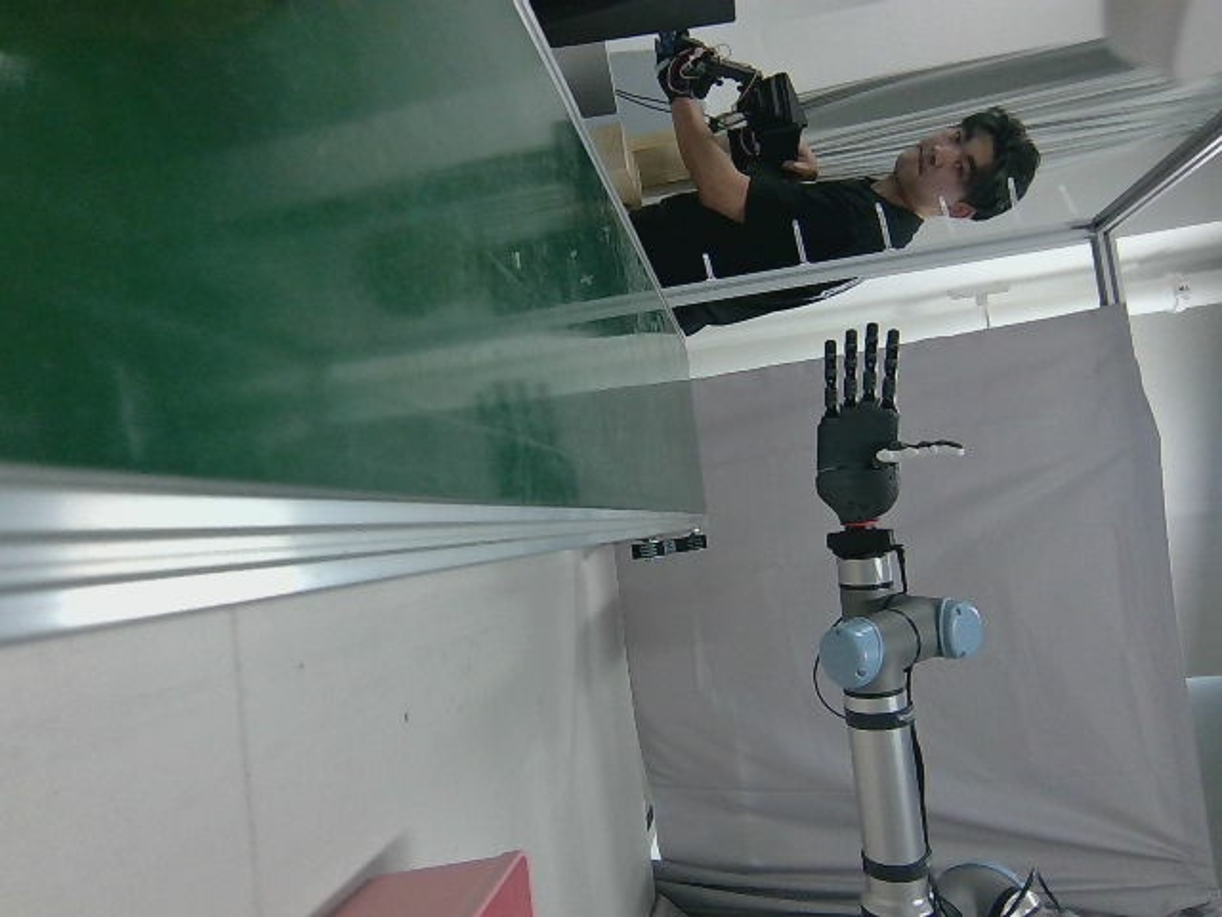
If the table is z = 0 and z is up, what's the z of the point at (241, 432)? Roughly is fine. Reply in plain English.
It's 0.00 meters up.
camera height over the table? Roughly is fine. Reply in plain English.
It's 0.09 meters up.
